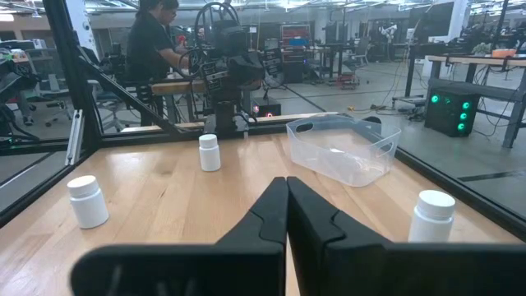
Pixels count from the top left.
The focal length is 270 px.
Operator: If a curtain were drawn across the photo starting from the right edge, would the basket at 360,160 be hidden before the centre is?
Robot: yes
Operator: For the quickest grab of the basket at 360,160, should the gripper parked at the left or right edge of the picture be used?
Robot: right
